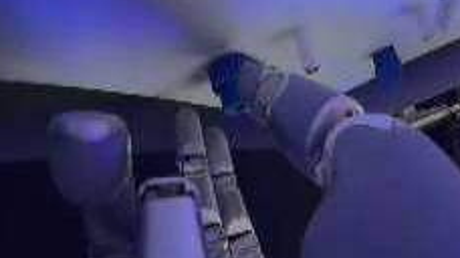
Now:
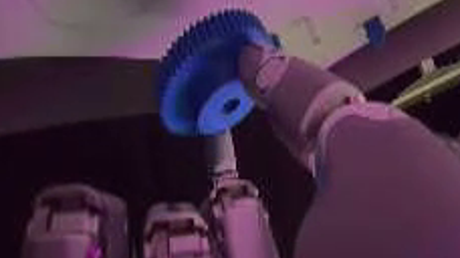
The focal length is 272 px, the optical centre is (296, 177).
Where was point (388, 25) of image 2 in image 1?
[404, 58]
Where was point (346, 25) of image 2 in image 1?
[353, 52]
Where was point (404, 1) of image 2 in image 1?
[433, 27]
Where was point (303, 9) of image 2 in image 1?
[299, 11]
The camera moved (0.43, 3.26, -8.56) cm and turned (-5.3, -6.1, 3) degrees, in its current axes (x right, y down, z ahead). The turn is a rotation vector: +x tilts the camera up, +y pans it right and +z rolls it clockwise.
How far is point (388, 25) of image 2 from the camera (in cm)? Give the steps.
In image 1: (404, 58)
Lens distortion: too large to triangulate
Depth ≈ 29.2 cm
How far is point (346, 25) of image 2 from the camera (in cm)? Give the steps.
In image 1: (353, 52)
Lens distortion: too large to triangulate
Depth ≈ 25.2 cm
